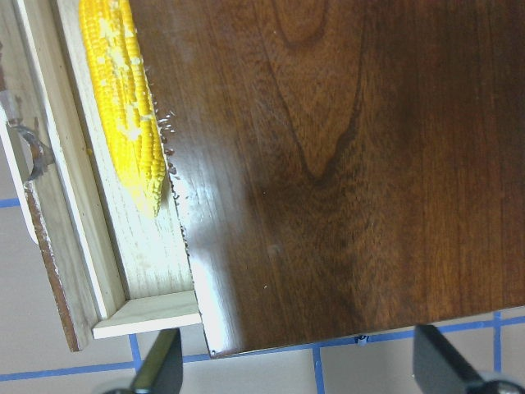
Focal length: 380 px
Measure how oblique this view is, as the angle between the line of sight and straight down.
10°.
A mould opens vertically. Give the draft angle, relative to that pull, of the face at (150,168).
57°.
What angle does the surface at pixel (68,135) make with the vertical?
3°.
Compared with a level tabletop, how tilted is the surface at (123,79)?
2°.
